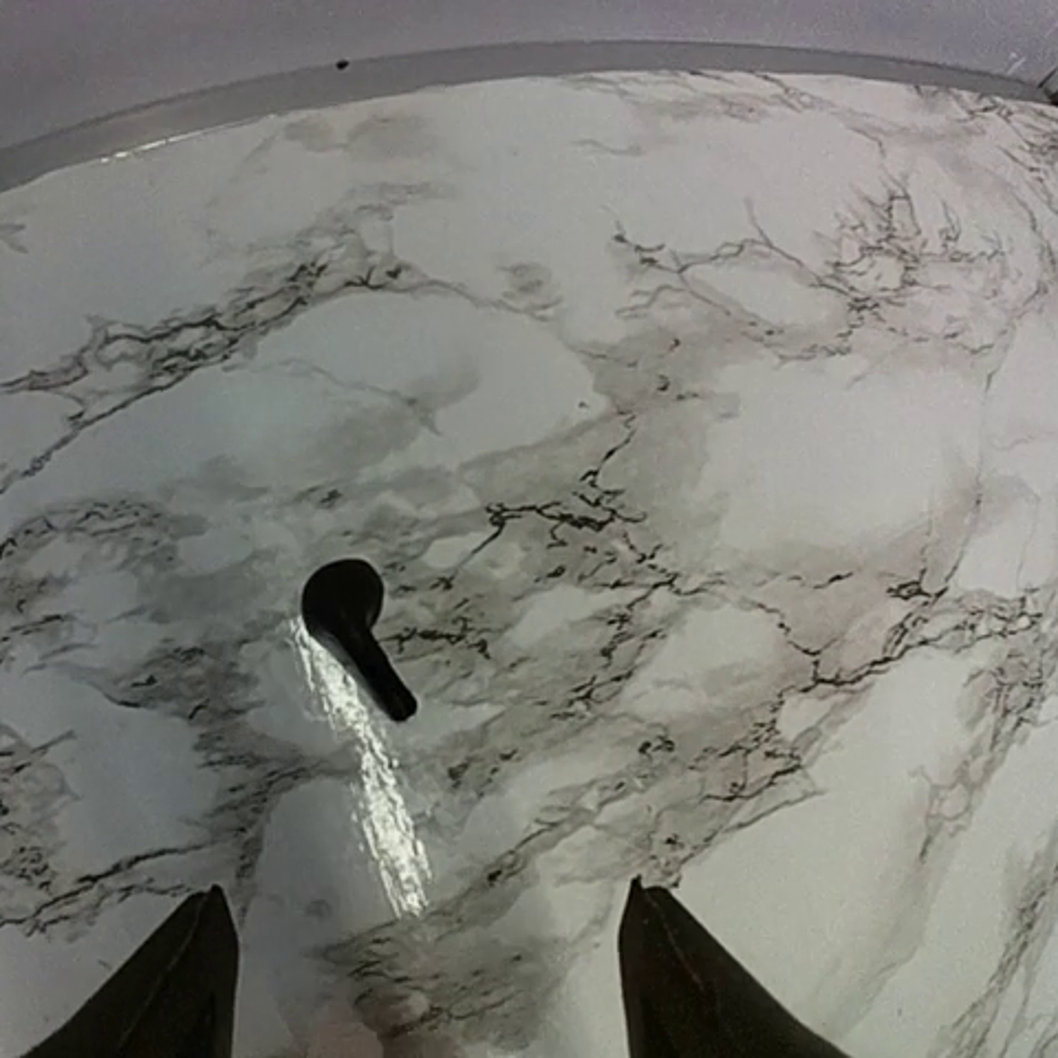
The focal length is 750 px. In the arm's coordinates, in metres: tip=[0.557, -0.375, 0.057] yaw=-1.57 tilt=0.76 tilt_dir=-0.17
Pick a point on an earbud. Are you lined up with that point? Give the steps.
Earbud: pixel (347, 624)
Spot straight below the gripper: (394, 887)
Offset right in the image ≈ -0.009 m
Offset up in the image ≈ 0.051 m
Image right, in the arm's axes = (cos(yaw), sin(yaw)) = (cos(-1.57), sin(-1.57)) = (0.001, -1.000)
Image up, in the arm's axes = (-sin(yaw), cos(yaw)) = (1.000, 0.001)
Move = offset right × image right + offset up × image up = -0.009 × (0.001, -1.000) + 0.051 × (1.000, 0.001) = (0.051, 0.009) m
Target = tip + move = (0.557, -0.375) + (0.051, 0.009) = (0.608, -0.366) m
Distance to move = √(0.051² + 0.009²) = 0.052 m
Lined up (within 0.02 m)? 0.052 ≥ 0.02, so no
